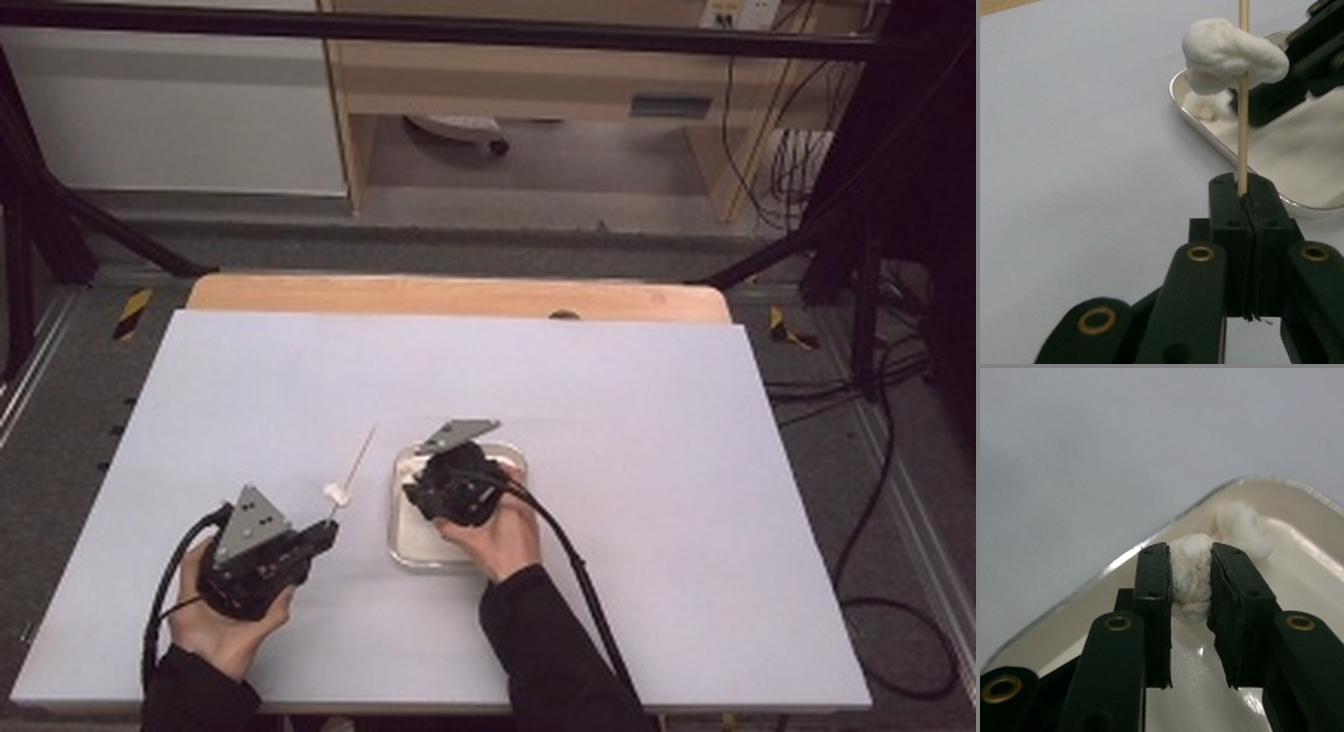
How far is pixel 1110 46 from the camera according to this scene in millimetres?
308

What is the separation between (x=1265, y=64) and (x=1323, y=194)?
113 mm

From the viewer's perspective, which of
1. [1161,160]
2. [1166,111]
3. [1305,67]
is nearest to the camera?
[1305,67]

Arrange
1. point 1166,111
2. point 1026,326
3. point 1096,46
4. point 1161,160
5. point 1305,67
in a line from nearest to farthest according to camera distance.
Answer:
point 1026,326 → point 1305,67 → point 1161,160 → point 1166,111 → point 1096,46

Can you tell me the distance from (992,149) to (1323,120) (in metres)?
0.228

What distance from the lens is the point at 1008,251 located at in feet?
0.602

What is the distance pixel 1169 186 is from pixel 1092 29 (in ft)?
0.687

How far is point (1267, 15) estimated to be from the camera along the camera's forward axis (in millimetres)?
329

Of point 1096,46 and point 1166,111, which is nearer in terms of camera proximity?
point 1166,111

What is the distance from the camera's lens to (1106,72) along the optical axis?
28.2 cm

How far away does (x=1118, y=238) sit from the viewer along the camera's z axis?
0.181 m

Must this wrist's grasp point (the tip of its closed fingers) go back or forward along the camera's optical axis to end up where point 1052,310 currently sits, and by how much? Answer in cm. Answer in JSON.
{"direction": "forward", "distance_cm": 5.0}

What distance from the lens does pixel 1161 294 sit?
0.061 meters

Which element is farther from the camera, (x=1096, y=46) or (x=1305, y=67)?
(x=1096, y=46)

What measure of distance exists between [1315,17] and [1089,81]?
175mm

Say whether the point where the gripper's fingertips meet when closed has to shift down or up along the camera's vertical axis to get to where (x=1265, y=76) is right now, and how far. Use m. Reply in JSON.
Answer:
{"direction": "up", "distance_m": 0.044}

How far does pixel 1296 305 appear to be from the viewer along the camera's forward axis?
0.218 ft

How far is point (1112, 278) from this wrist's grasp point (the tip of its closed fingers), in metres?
0.085

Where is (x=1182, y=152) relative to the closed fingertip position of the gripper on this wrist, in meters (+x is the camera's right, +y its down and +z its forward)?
(-0.010, -0.027, 0.106)

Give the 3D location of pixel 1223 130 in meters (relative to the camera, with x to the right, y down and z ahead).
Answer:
(0.043, -0.035, 0.225)

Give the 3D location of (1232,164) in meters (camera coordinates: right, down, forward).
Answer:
(0.046, -0.011, 0.208)

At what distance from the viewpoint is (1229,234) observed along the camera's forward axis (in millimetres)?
78

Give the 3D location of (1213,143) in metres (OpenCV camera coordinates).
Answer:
(0.033, -0.025, 0.208)

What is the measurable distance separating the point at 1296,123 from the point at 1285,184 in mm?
57

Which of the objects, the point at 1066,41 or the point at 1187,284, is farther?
the point at 1066,41

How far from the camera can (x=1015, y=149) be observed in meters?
0.232

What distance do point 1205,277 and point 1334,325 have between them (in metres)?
0.025
